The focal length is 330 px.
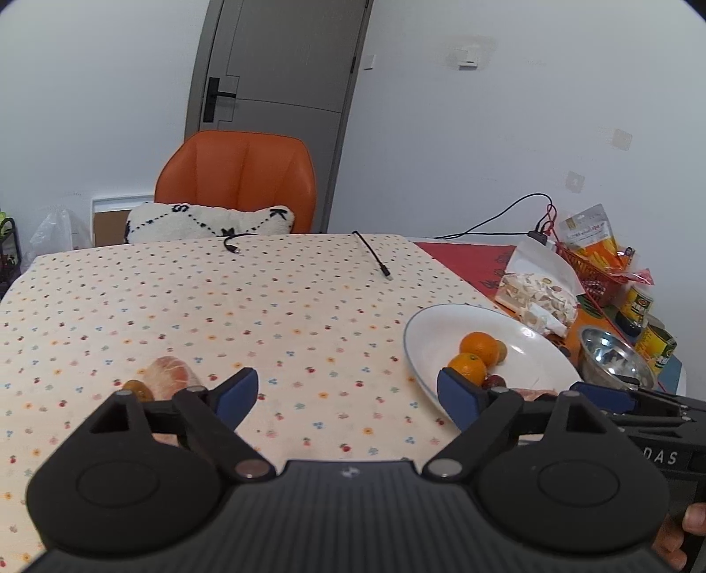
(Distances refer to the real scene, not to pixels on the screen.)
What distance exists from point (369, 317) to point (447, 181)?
968 mm

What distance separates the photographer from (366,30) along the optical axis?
1437mm

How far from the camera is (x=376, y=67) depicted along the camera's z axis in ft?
4.686

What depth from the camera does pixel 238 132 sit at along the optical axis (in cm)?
89.3

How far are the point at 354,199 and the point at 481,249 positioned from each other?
108.0 centimetres

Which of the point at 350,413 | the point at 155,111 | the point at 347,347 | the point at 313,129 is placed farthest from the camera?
the point at 313,129

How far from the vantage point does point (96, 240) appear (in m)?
1.246

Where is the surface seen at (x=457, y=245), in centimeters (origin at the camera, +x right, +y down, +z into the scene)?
(25.4, -11.6, 74.7)

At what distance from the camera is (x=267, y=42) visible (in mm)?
1266

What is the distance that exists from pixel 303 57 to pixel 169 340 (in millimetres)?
1719

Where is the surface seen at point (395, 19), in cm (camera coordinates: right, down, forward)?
(23.3, -141.0, 123.2)

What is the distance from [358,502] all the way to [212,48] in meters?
1.787

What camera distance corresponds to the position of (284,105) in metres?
1.507

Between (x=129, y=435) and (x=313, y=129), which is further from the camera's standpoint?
(x=313, y=129)

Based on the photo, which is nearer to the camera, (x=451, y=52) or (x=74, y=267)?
(x=74, y=267)

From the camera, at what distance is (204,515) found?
43 millimetres

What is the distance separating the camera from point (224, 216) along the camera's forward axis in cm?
82.5

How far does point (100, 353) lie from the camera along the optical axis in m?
0.243

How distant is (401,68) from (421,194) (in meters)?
0.656

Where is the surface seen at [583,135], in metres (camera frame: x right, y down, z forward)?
(0.664, -0.455, 0.678)

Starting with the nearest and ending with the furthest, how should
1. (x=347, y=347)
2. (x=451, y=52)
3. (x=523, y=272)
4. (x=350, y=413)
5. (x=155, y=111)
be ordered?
(x=350, y=413) < (x=347, y=347) < (x=523, y=272) < (x=451, y=52) < (x=155, y=111)

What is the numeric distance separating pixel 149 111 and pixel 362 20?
4.151 feet

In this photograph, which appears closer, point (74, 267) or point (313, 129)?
point (74, 267)
